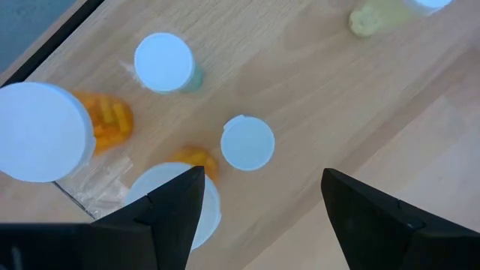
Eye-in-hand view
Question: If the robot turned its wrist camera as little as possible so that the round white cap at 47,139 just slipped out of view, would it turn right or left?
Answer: right

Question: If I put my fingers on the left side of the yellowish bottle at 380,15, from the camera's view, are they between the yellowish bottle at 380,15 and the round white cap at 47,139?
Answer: yes

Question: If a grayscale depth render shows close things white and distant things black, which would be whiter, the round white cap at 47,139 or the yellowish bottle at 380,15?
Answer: the round white cap

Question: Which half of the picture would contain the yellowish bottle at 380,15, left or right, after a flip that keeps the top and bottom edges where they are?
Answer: left

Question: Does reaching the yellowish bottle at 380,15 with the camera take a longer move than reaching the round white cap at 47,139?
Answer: yes

